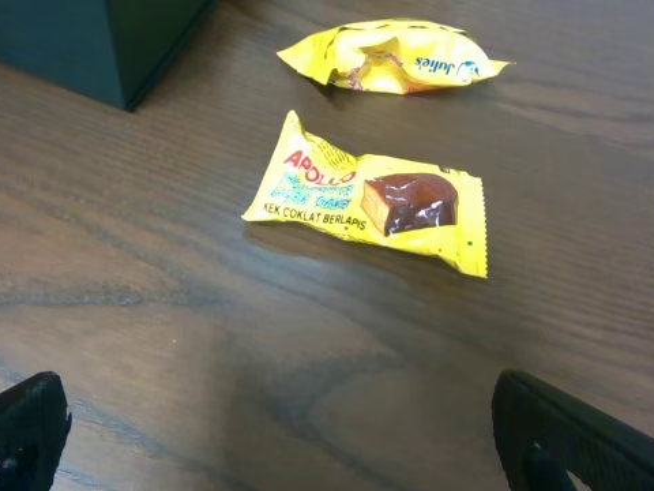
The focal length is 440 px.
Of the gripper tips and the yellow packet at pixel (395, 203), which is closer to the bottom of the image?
The gripper tips are closer to the bottom edge than the yellow packet at pixel (395, 203).

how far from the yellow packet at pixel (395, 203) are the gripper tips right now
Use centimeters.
Around 12.5cm, I'd say.

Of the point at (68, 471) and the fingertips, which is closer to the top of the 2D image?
The fingertips are closer to the top edge than the point at (68, 471).

